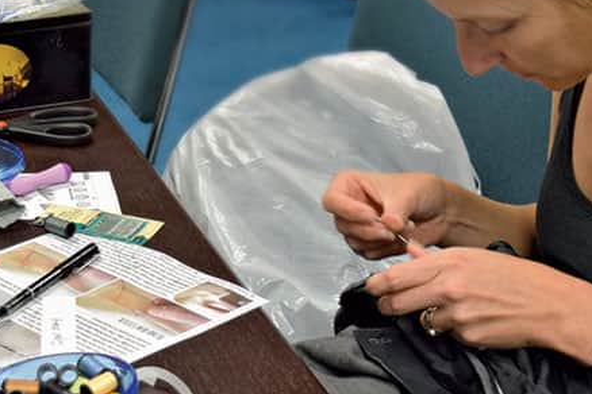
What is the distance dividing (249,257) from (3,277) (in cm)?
65

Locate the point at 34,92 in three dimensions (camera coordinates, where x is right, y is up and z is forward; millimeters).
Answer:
(-309, 124, 1748)

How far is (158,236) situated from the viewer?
145 cm

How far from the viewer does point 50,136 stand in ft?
5.41

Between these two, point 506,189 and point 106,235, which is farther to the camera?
point 506,189

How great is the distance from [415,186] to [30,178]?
1.33 feet

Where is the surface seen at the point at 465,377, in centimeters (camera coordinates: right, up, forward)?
(15, -16, 133)

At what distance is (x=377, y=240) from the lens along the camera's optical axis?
5.07ft

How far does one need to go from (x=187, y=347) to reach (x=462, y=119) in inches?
33.5

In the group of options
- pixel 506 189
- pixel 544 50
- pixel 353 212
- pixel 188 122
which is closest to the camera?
pixel 544 50

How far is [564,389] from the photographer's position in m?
1.32

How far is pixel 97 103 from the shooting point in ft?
5.82

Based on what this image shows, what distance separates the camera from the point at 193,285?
53.3 inches

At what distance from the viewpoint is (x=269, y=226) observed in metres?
2.02

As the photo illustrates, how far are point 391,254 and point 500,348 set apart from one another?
10.2 inches

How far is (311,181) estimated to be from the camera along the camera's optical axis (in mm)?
2071

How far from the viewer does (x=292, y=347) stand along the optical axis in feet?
4.26

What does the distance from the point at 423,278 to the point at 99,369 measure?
12.6 inches

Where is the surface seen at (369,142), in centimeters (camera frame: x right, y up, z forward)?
(10, 8, 208)

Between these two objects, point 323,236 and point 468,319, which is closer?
point 468,319

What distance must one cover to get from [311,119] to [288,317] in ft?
1.11

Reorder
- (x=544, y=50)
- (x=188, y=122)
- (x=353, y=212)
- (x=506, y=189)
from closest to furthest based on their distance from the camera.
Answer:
(x=544, y=50), (x=353, y=212), (x=506, y=189), (x=188, y=122)

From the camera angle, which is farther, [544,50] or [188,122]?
[188,122]
